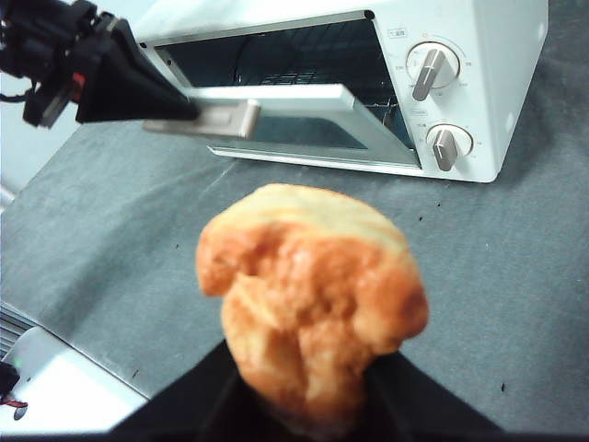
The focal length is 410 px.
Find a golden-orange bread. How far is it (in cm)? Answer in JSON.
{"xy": [308, 286], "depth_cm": 7.7}
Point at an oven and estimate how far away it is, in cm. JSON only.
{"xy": [502, 83], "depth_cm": 31.2}
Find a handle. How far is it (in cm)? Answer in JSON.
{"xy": [225, 121], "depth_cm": 36.5}
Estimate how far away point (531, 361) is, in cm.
29.5
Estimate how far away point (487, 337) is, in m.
0.316
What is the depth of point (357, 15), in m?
0.282
